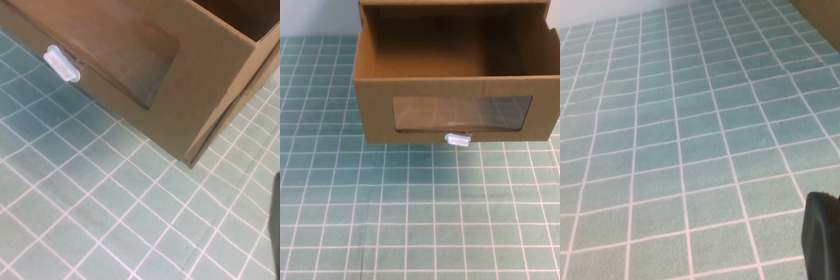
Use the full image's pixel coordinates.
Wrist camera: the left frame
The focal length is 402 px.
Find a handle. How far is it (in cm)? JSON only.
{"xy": [61, 65], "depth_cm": 34.9}
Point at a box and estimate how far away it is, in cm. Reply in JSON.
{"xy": [206, 52], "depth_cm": 28.0}
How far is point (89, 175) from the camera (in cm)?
48.3
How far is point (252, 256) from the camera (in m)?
0.482
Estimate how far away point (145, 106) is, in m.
0.337
